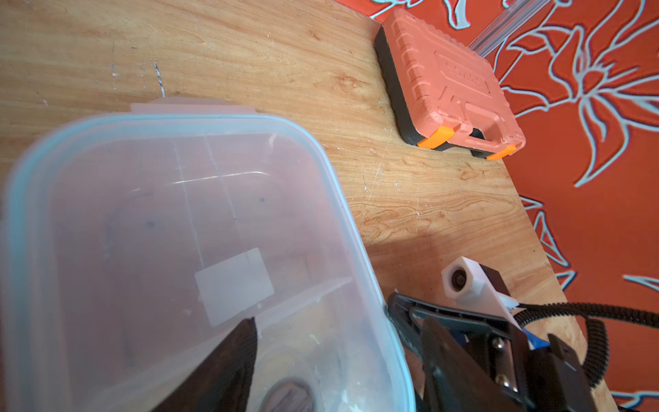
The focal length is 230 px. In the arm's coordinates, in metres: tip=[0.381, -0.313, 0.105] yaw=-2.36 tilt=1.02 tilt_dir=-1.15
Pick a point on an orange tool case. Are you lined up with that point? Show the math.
Orange tool case: at (451, 107)
Where the gripper would land if lowered vertically: (271, 325)
Error right in the image ≈ 0.192 m
Error up in the image ≈ 0.236 m
Image right, in the arm's axes = (cos(yaw), sin(yaw)) = (cos(-2.36), sin(-2.36)) = (-0.710, -0.704)
Image up, in the arm's axes = (-sin(yaw), cos(yaw)) = (0.704, -0.710)
Move = error right * image right + error up * image up = 0.192 * (-0.710, -0.704) + 0.236 * (0.704, -0.710) = (0.030, -0.303) m
Target = tip + move = (0.381, -0.313) + (0.030, -0.303) = (0.411, -0.616) m
Length of the move = sqrt(0.030^2 + (-0.303)^2) = 0.304 m
Lined up (within 0.02 m)? 0.304 >= 0.02, so no
